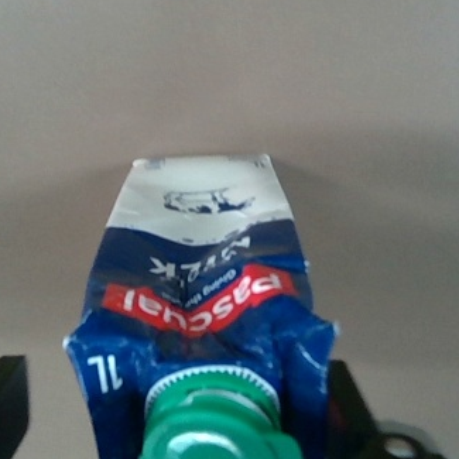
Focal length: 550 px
**the round green screw cap at 213,442 less than 10 cm from the end effector fingertips
Return a boolean.**
True

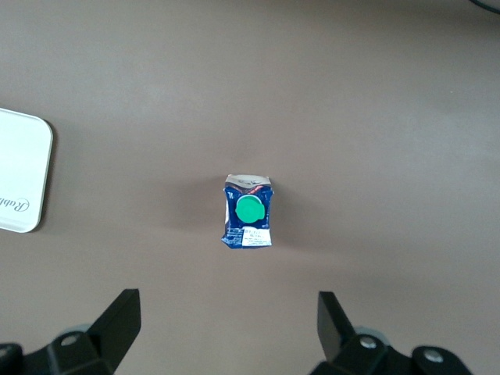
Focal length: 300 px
**the milk at 248,223 less than 40 cm from the end effector fingertips
Return a boolean.**
True

